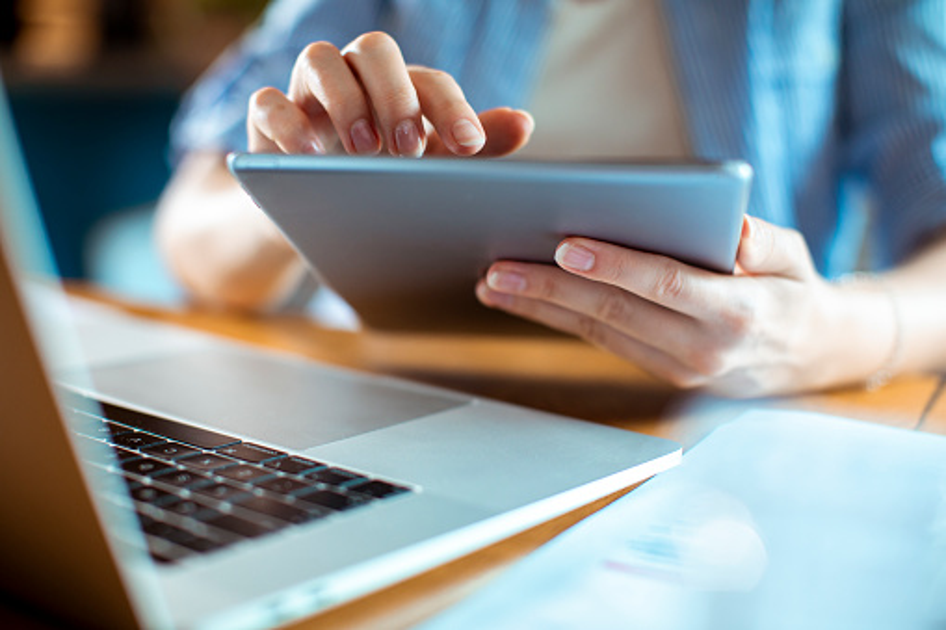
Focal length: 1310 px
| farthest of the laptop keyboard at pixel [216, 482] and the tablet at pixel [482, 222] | the tablet |
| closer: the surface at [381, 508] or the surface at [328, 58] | the surface at [381, 508] |
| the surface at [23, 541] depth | 13.8 inches |
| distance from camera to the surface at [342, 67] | 19.8 inches |
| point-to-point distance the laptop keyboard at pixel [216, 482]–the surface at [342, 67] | 7.3 inches |
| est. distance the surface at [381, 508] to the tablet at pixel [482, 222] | 5.1 inches |
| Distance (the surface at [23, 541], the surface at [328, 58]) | 9.3 inches |
